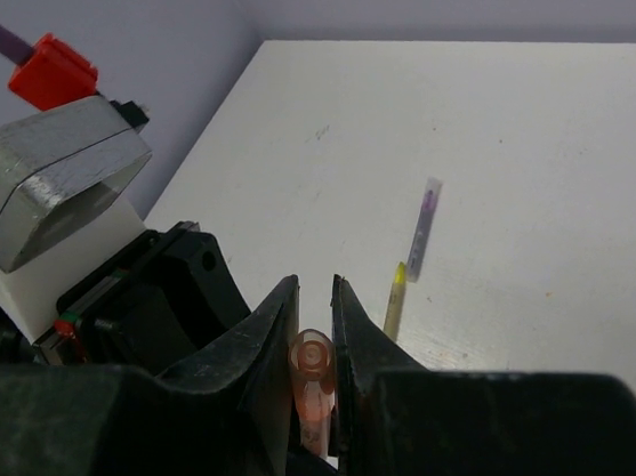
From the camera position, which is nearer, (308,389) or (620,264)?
(308,389)

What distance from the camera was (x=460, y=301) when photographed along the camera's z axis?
427 millimetres

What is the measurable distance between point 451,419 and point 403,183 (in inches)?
19.88

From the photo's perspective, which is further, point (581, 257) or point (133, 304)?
point (581, 257)

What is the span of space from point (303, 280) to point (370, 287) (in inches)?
3.43

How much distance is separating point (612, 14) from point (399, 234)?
0.32m

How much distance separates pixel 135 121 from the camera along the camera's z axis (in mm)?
141

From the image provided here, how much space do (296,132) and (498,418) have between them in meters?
0.65

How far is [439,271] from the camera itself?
45.2cm

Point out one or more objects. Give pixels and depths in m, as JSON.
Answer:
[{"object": "table", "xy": [528, 135], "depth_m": 0.474}, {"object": "pinkish cap", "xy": [312, 380], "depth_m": 0.110}, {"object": "grey block", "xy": [48, 180], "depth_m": 0.114}]

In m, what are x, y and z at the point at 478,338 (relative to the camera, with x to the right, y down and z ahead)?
(0.146, 0.091, 0.403)

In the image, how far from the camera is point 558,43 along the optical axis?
0.51m

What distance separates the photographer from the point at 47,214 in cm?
11.6

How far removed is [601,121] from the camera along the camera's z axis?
44.0 centimetres

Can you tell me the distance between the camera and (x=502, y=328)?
0.40 meters

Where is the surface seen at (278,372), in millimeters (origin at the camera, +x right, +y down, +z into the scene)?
(-8, 28, 95)

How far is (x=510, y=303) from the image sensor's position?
404 millimetres

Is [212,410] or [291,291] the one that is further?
[291,291]
